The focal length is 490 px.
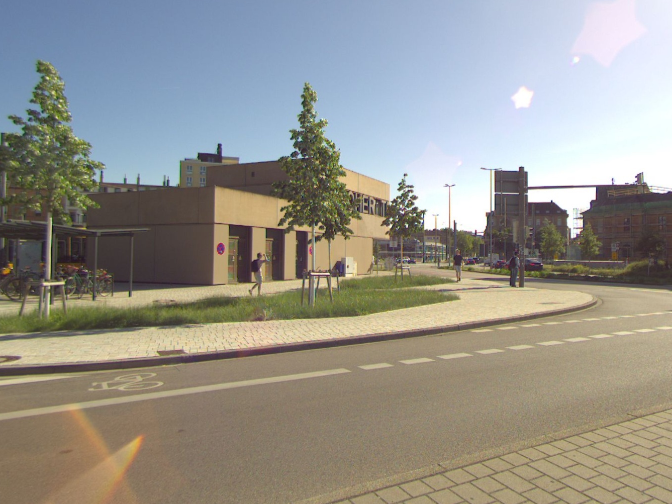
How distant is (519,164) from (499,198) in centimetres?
200

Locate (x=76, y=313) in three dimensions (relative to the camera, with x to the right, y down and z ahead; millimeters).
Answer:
(-5859, 1328, 11576)

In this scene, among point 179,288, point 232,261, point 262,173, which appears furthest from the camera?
point 262,173

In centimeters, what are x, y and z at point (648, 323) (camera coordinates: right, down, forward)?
(649, 143, 979)

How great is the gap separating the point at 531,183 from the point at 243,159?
19.1 metres

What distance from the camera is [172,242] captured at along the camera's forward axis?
81.2 ft

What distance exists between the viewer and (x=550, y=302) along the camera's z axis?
1371 cm

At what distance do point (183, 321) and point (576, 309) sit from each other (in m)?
10.0

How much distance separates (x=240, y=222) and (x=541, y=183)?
1627 cm

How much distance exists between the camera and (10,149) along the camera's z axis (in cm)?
1132

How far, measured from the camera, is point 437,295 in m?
16.7

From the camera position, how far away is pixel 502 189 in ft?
85.1

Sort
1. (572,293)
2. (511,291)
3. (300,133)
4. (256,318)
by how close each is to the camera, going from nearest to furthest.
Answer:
(256,318) → (300,133) → (572,293) → (511,291)

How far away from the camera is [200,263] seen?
24.0m

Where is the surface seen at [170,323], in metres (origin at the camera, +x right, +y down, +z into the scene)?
(-3.44, 1.43, 10.55)

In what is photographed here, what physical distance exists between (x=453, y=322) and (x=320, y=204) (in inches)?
197

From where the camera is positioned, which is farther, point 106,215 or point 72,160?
point 106,215

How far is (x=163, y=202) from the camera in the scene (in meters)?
25.0

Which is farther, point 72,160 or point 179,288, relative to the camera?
point 179,288

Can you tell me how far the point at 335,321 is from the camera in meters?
10.5

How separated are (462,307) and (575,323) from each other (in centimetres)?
331

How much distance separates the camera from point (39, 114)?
11.8 metres
